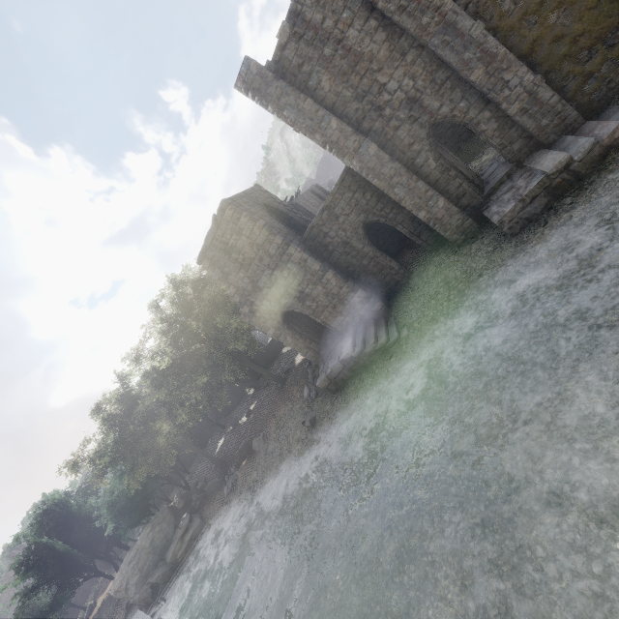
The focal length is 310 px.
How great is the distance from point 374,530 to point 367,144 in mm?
15319

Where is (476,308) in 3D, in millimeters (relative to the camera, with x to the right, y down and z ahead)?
(6814, -59, 12641)

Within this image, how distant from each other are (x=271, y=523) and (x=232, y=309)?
1308cm

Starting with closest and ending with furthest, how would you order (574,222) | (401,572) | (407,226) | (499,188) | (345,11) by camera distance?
1. (401,572)
2. (574,222)
3. (345,11)
4. (499,188)
5. (407,226)

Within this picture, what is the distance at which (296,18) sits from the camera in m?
12.2

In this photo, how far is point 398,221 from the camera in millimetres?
16234

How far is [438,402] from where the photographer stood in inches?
468

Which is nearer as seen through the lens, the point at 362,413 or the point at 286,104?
the point at 286,104

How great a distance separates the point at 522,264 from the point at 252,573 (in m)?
19.8

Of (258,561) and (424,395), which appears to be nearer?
(424,395)

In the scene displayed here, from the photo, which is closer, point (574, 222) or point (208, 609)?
point (574, 222)

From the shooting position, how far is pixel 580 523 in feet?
21.3

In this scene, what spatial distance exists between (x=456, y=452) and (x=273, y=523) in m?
12.2

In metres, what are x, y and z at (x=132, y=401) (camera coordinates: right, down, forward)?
(-14.66, 7.63, 25.56)

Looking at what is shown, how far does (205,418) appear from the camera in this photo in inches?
1507

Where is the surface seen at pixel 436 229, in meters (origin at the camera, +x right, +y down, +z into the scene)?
(6.12, -3.84, 14.89)

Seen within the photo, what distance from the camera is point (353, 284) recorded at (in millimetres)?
17156

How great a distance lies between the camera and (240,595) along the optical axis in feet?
53.6

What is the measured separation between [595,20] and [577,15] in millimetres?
619

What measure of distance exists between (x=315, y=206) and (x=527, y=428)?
2914 centimetres

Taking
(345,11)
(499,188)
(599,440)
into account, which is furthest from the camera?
(499,188)

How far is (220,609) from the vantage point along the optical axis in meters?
17.4

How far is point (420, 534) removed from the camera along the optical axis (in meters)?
9.51
